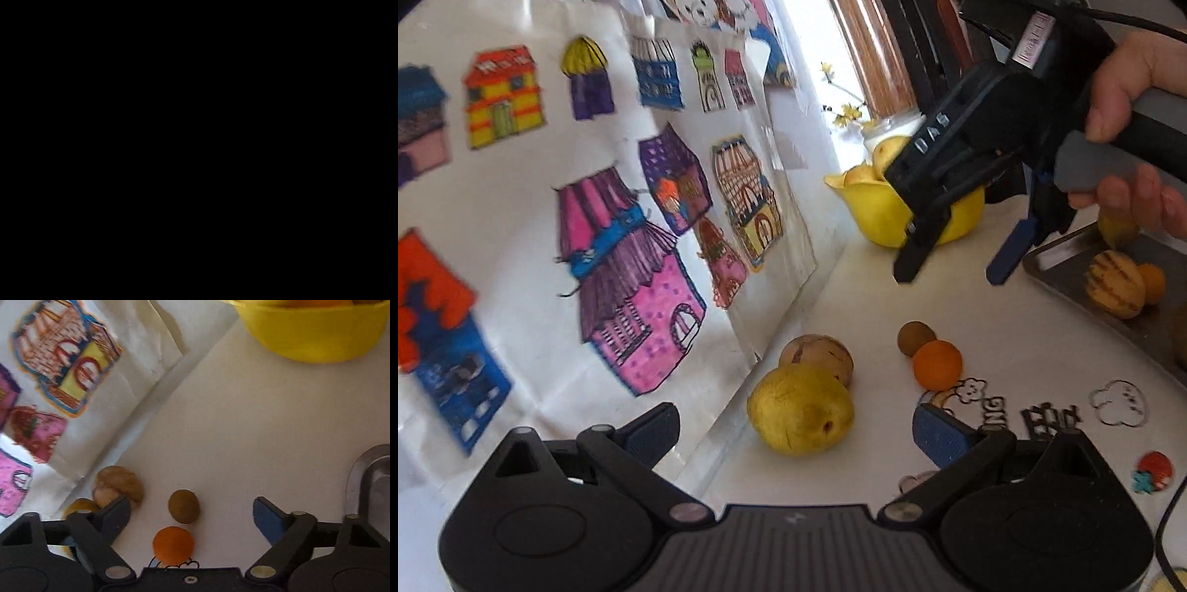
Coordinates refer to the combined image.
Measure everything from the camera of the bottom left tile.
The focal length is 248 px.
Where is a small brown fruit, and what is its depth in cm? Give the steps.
Position in the image: (184, 506)
Edges: (184, 489), (184, 524)
Apparent size = 524 - 489 = 35 px
Real size: about 2.9 cm
Depth = focal length * real size / apparent size = 248 * 2.9 / 35 = 20.5 cm
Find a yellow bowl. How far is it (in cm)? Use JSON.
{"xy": [314, 330], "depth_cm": 16.4}
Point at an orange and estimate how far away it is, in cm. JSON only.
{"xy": [173, 541], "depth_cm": 18.3}
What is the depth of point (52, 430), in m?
0.204
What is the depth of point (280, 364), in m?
0.247
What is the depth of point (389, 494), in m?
0.146
